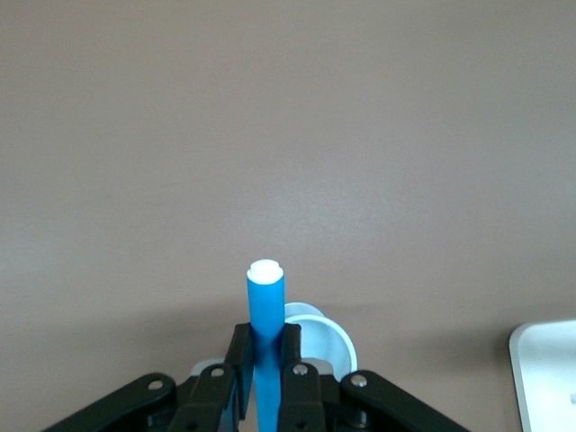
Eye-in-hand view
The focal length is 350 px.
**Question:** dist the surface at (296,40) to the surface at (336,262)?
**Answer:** Roughly 28.0 cm in a straight line.

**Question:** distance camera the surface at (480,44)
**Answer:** About 44.9 cm from the camera.

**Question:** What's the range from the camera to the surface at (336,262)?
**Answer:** Depth: 40.7 cm.

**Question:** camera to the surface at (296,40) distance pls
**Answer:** The depth is 43.4 cm.

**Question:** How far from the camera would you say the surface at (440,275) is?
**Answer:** Roughly 41.3 cm.

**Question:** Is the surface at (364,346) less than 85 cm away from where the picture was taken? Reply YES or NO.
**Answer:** YES

